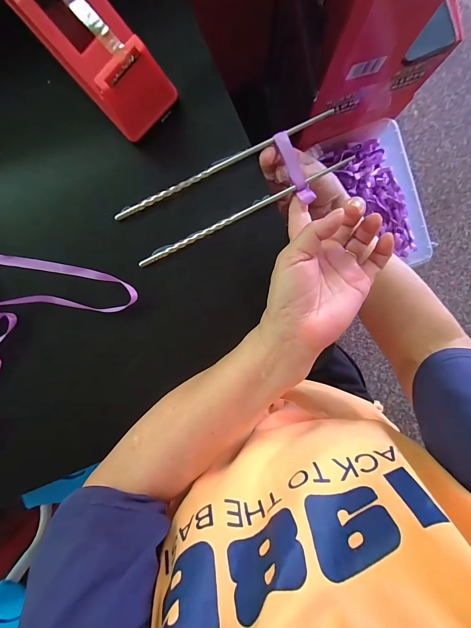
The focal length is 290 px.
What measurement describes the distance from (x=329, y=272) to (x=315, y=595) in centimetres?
21.2

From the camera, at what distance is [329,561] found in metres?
0.179

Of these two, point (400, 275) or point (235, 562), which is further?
point (400, 275)

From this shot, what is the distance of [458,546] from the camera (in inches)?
5.99

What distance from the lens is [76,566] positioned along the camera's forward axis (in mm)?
195

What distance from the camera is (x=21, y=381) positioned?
1.088 feet

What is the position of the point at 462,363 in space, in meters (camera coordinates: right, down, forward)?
(0.207, 0.045, 0.267)

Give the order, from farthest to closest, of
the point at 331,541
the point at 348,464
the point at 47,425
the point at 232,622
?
the point at 47,425
the point at 348,464
the point at 331,541
the point at 232,622

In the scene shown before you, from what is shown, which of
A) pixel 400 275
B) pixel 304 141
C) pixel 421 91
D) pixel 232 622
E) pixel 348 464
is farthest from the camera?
pixel 421 91

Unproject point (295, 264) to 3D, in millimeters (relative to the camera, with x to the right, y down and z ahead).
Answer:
(47, -39, 232)

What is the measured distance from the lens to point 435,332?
315mm

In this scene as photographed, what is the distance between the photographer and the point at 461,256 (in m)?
1.018

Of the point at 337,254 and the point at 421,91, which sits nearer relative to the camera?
the point at 337,254

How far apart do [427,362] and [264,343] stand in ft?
0.579

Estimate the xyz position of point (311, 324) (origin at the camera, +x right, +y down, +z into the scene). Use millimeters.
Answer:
(61, 8, 235)

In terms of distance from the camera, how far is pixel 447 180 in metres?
1.009

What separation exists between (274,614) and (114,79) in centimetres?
34.7

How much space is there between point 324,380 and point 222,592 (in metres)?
0.321

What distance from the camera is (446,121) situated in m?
1.000

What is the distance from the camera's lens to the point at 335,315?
23.8cm

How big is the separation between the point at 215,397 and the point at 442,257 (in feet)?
3.610

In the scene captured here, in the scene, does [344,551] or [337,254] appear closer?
[344,551]

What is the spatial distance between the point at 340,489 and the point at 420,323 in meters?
0.198
